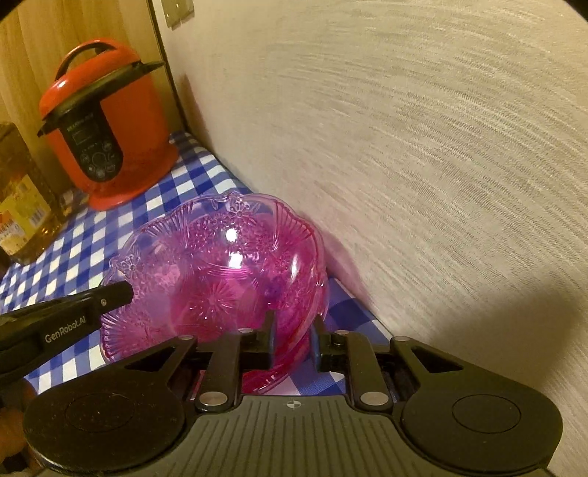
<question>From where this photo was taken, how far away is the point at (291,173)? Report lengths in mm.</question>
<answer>It's about 239 mm away.</answer>
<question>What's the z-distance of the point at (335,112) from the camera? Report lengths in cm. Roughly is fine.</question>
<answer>Roughly 14 cm.</answer>
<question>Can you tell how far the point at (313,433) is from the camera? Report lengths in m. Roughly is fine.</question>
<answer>That's 0.05 m.</answer>
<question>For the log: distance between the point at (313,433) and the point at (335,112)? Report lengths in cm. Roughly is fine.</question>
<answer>About 15 cm apart.</answer>
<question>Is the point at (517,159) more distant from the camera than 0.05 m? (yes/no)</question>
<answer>Yes.</answer>
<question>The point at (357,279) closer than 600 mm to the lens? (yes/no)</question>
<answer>Yes.</answer>
